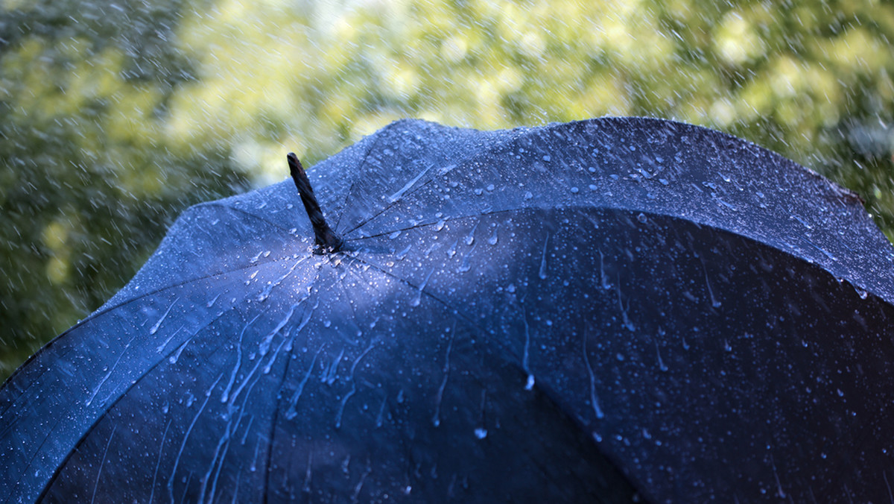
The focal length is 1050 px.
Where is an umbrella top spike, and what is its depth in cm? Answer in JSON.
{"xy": [313, 208], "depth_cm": 68.4}
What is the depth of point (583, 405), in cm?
60.6
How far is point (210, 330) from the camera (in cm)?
70.8
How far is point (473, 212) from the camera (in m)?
0.695
